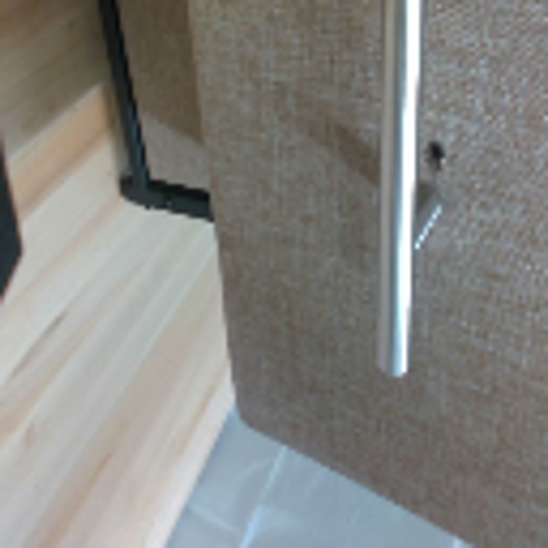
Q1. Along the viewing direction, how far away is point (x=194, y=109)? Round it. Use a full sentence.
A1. Point (x=194, y=109) has a depth from the camera of 0.44 metres.

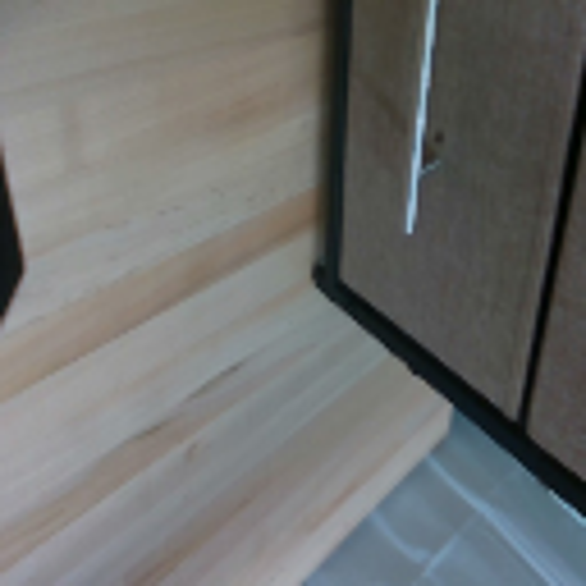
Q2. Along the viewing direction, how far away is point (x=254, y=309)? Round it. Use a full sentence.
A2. Point (x=254, y=309) has a depth from the camera of 0.55 metres.

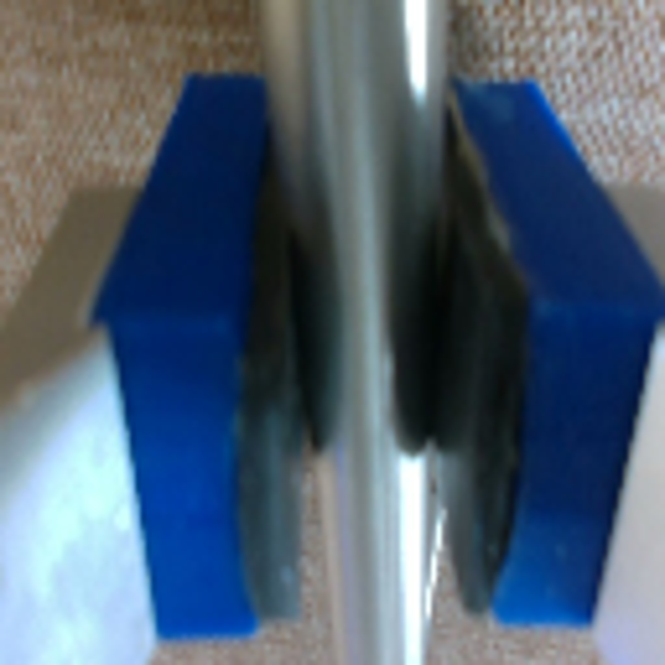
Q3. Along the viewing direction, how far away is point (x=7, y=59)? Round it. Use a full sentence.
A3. Point (x=7, y=59) has a depth from the camera of 0.10 metres.

